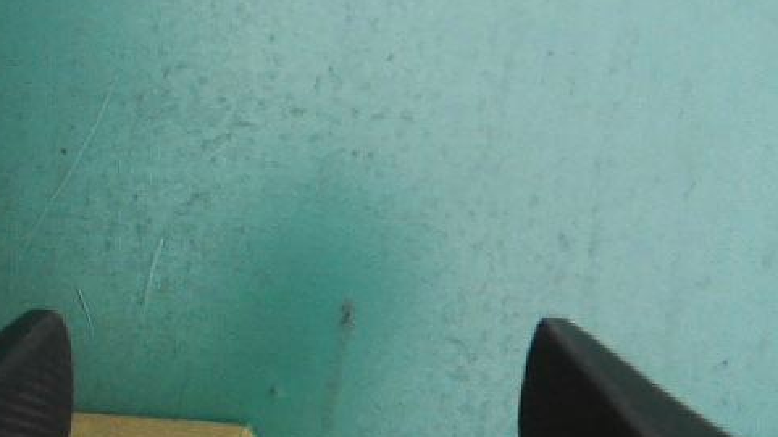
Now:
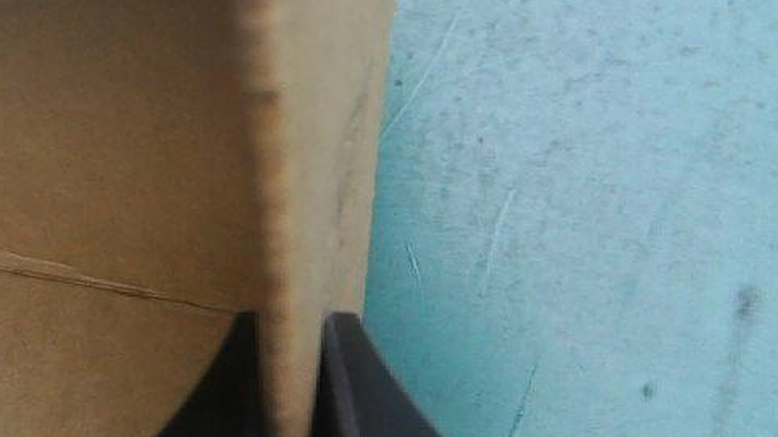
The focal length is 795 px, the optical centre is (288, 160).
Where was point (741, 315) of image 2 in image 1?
[343, 324]
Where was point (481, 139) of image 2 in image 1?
[136, 196]
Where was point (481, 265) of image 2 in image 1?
[141, 302]
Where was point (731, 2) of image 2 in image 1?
[330, 68]
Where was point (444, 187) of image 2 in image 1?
[107, 239]
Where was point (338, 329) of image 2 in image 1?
on the gripper
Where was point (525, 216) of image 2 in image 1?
[174, 259]
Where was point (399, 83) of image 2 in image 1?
[64, 151]
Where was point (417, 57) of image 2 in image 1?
[79, 127]
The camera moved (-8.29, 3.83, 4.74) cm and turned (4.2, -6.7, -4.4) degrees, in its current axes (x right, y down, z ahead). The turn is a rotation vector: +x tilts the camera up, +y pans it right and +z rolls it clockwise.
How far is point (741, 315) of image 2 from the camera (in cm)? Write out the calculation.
Same point in image 1: (343, 324)
Lens distortion: small
With the camera's turn undone = (343, 324) rotated by (-4.2, 6.7, 4.4) degrees = (424, 396)
Parallax in x = 424 - 741 = -317 px
Pixels from centre = 424 - 288 = 136 px
Depth = (focal length × move right - pixels from centre × move ahead) / parallax = (795 × (-8.29) - 136 × 4.74) / (-317) = (-6590.55 - 644.64) / (-317) = -7235.19 / (-317) = 22.8 cm
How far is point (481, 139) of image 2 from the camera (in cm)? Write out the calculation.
Same point in image 1: (136, 196)
Lens distortion: small
With the camera's turn undone = (136, 196) rotated by (-4.2, 6.7, 4.4) degrees = (226, 246)
Parallax in x = 226 - 481 = -255 px
Pixels from centre = 226 - 288 = -62 px
Depth = (focal length × move right - pixels from centre × move ahead) / parallax = (795 × (-8.29) - (-62) × 4.74) / (-255) = (-6590.55 - (-293.88)) / (-255) = -6296.67 / (-255) = 24.7 cm
